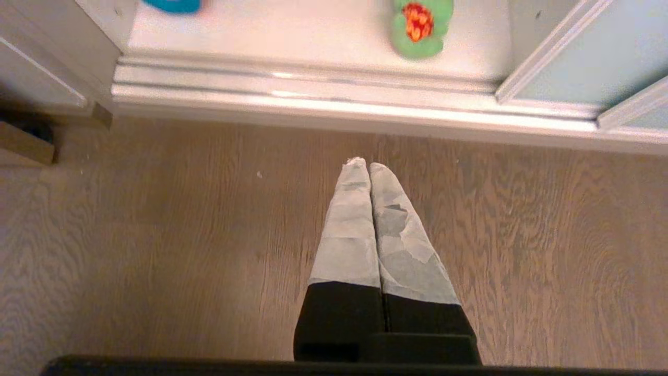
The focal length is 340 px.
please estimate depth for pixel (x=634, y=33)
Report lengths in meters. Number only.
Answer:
0.456
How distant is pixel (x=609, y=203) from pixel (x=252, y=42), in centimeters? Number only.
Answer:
78.9
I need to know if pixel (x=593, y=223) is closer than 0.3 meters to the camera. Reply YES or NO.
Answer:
NO
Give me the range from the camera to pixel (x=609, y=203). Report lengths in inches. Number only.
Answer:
26.9
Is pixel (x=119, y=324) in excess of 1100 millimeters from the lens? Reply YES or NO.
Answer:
NO
